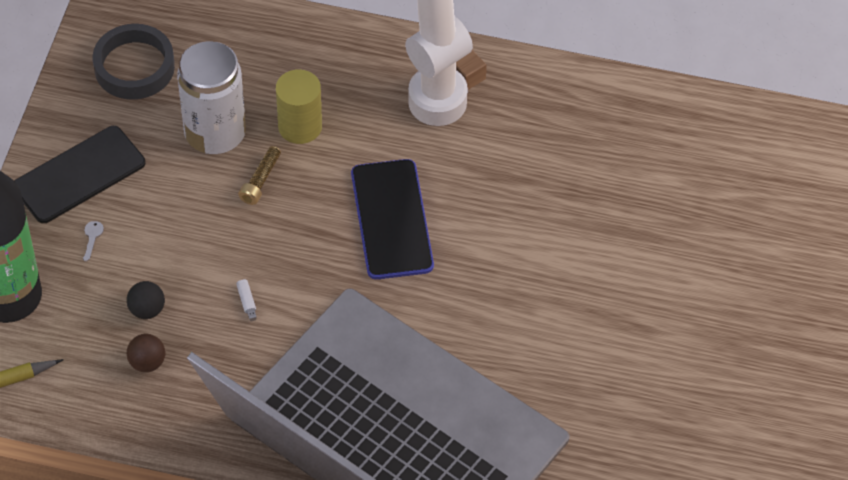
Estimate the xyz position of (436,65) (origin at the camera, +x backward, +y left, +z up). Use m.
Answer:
(-2.875, -0.014, 0.199)

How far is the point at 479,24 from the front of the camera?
4007 mm

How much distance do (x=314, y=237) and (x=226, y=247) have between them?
0.331ft

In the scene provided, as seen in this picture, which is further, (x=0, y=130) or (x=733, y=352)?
(x=0, y=130)

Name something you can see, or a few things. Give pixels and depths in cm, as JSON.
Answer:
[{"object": "ball", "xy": [145, 300], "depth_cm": 279.3}, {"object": "laptop", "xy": [385, 406], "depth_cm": 275.1}]

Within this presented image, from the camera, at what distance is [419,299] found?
2.84 m

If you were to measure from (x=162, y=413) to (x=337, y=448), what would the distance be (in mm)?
199

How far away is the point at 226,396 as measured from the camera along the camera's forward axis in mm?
2622

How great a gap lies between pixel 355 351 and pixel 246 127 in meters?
0.34

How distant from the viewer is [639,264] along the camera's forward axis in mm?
2872

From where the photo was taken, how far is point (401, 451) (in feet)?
8.93

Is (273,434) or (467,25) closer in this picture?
(273,434)

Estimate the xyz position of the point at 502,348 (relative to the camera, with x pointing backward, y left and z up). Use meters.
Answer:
(-2.809, -0.087, -0.121)

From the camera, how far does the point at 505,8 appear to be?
4.03 meters

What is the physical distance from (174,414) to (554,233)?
0.49 meters

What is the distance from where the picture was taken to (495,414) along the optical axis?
9.016 feet

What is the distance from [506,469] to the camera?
271.1 cm

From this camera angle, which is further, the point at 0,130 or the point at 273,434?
the point at 0,130
